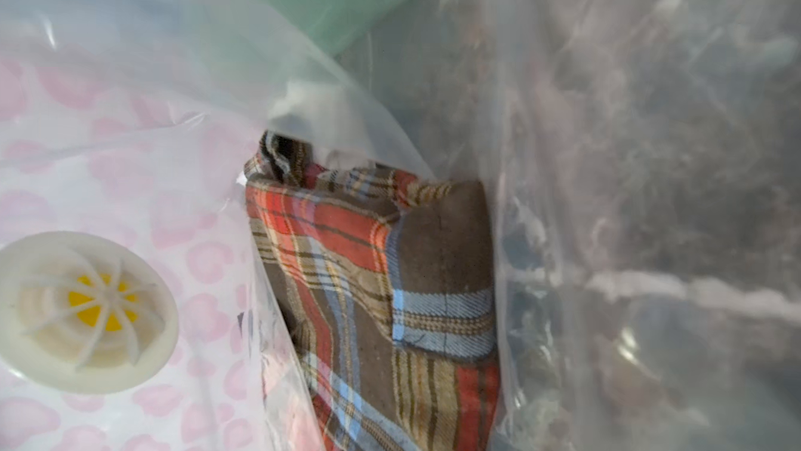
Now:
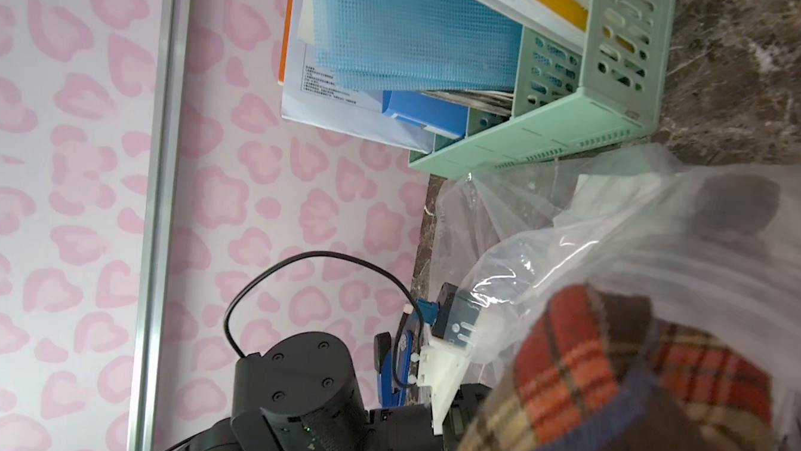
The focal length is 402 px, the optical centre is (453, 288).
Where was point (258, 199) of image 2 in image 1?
[5, 146]
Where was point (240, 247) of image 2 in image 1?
[2, 220]
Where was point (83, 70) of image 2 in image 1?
out of view
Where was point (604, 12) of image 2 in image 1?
out of view
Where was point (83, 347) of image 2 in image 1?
out of view
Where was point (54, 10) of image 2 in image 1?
out of view
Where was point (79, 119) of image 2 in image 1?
out of view
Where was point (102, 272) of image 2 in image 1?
out of view
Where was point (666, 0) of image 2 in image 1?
out of view
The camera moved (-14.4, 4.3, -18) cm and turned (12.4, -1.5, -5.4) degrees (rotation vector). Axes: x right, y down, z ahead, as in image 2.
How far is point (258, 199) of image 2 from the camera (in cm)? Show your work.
In image 1: (5, 146)
Lens distortion: small, but non-square pixels can throw off triangulation
Depth ≈ 64.8 cm
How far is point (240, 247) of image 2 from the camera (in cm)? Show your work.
In image 1: (2, 220)
Lens distortion: small
Corrected for the turn = (2, 220) rotated by (-12.4, 1.5, 5.4) degrees = (39, 269)
Parallax in x = 39 − 240 = -201 px
Pixels from centre = 39 − 453 = -414 px
Depth = (focal length × move right − pixels from centre × move ahead) / parallax = (402 × (-14.4) − (-414) × (-18)) / (-201) = (-5788.8 − 7452) / (-201) = -13240.8 / (-201) = 65.9 cm
